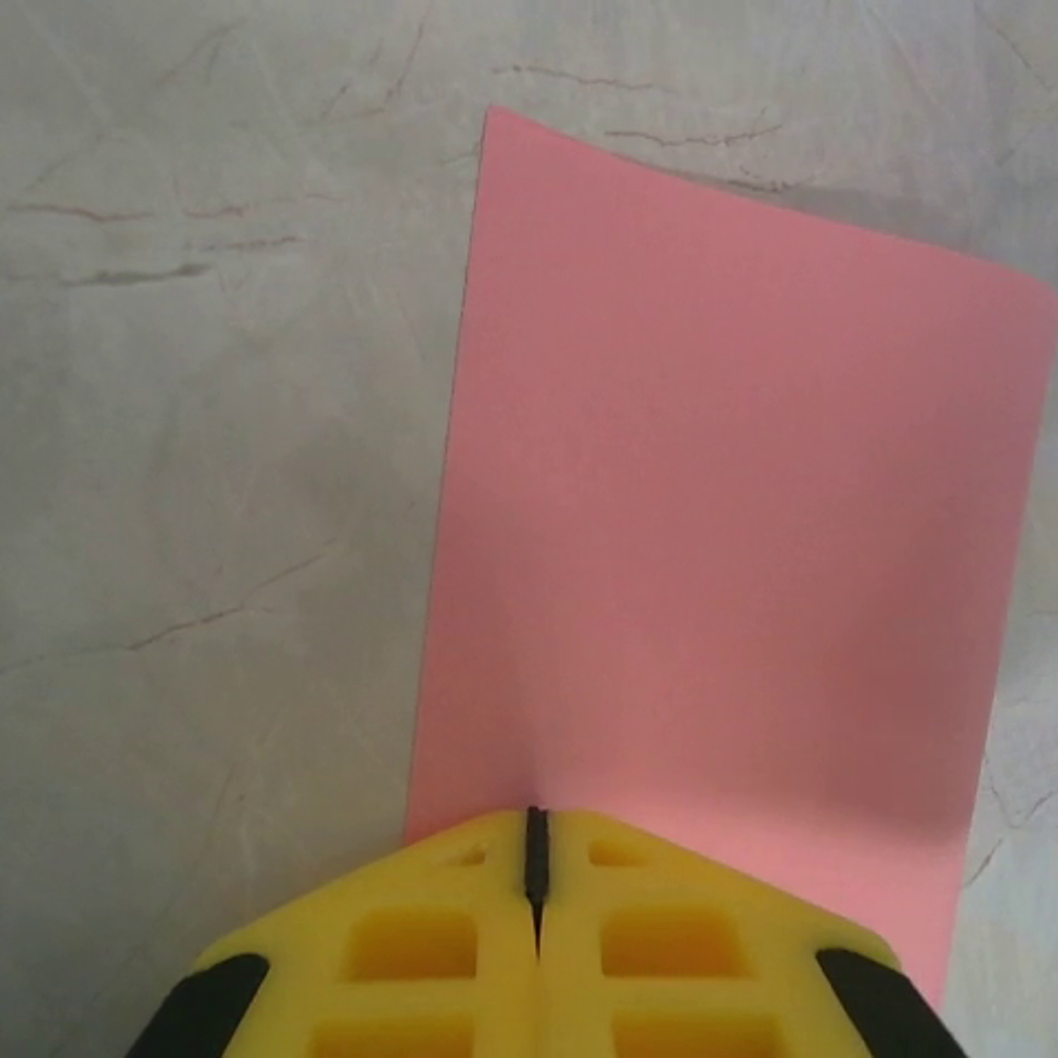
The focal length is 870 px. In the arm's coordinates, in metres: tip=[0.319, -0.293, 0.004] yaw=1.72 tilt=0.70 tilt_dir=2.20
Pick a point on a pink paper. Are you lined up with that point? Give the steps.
Pink paper: pixel (748, 419)
Spot straight below the gripper: (534, 859)
Gap right in the picture ≈ 0.018 m
Gap up in the picture ≈ 0.047 m
Picture right, in the arm's axes = (cos(yaw), sin(yaw)) = (cos(1.72), sin(1.72)) = (-0.149, 0.989)
Picture up, in the arm's axes = (-sin(yaw), cos(yaw)) = (-0.989, -0.149)
Move = gap right · picture right + gap up · picture up = 0.018 · (-0.149, 0.989) + 0.047 · (-0.989, -0.149) = (-0.049, 0.011) m
Target = tip + move = (0.319, -0.293) + (-0.049, 0.011) = (0.270, -0.282) m
Length of the move = √((-0.049)² + 0.011²) = 0.050 m
Lined up (within 0.02 m)? 0.050 ≥ 0.02, so no
